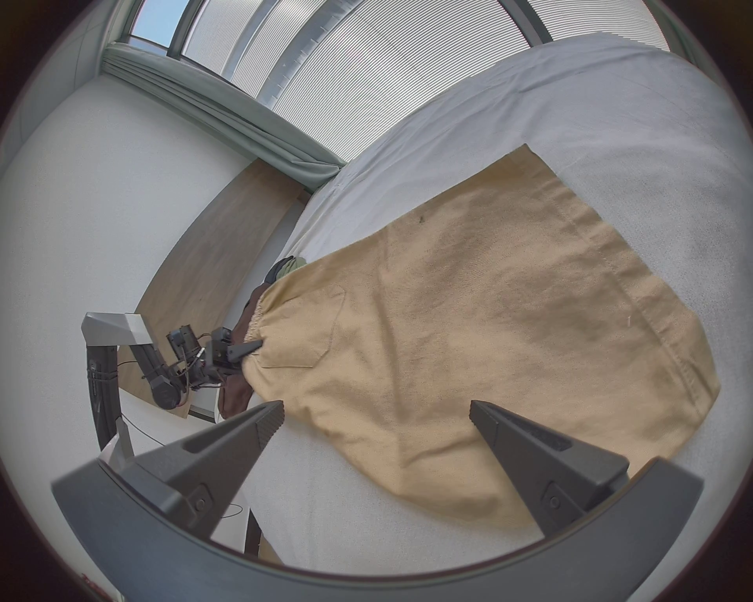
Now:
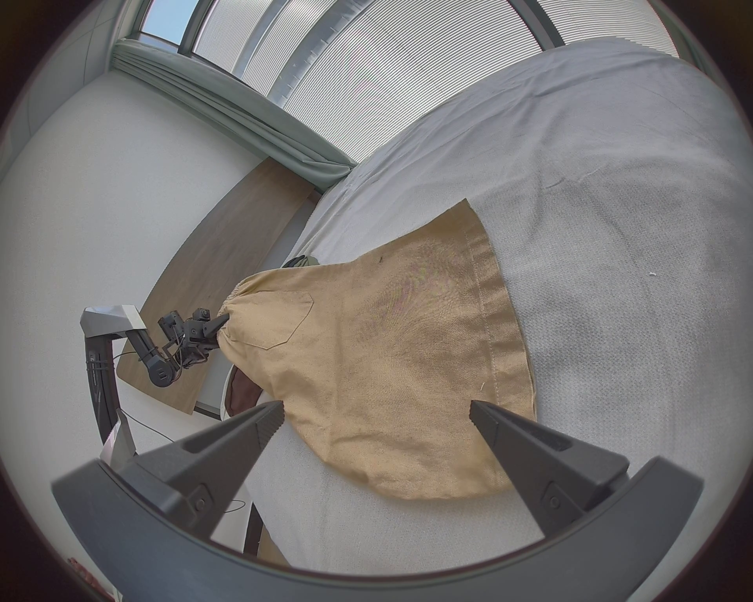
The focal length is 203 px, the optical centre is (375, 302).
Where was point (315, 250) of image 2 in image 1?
[304, 250]
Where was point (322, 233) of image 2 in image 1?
[310, 233]
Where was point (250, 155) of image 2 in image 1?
[239, 157]
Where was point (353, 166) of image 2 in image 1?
[342, 165]
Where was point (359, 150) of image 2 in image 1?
[349, 151]
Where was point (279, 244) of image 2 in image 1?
[270, 245]
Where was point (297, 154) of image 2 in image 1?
[286, 155]
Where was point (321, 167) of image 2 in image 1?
[310, 167]
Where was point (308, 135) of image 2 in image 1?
[297, 135]
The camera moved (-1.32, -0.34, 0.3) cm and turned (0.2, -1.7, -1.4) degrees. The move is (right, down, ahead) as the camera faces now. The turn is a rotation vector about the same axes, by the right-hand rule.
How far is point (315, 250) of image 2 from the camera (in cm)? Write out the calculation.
Match in image 1: (304, 250)
Lens distortion: small
Without the rotation = (304, 250) rotated by (-0.2, 1.7, 1.4) degrees = (312, 250)
Shift in x = 312 − 315 = -3 px, too small to triangulate
Estimated depth ≈ 61.9 cm
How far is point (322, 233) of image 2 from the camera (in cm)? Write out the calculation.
Match in image 1: (310, 233)
Lens distortion: small
Without the rotation = (310, 233) rotated by (-0.2, 1.7, 1.4) degrees = (318, 233)
Shift in x = 318 − 322 = -4 px, too small to triangulate
Estimated depth ≈ 63.0 cm
